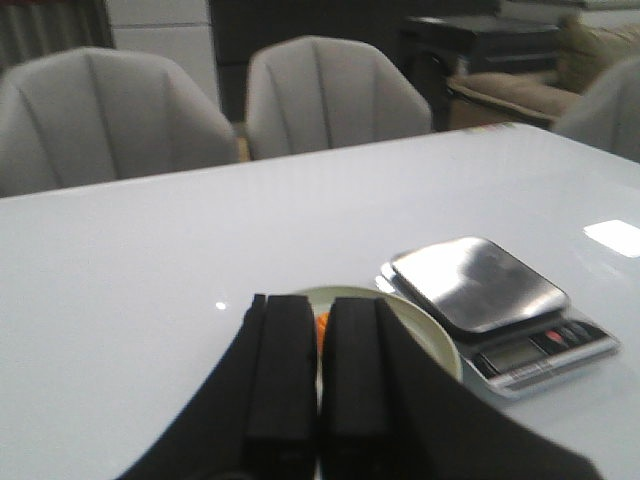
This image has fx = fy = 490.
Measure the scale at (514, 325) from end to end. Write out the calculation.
Physical size ≈ 19.6 cm
Opposite edges: (424, 247), (566, 376)
Size in the image = sqrt((566 - 424)^2 + (376 - 247)^2) = 192 px
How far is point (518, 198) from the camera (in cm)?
77.5
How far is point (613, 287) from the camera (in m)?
0.563
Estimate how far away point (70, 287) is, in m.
0.569
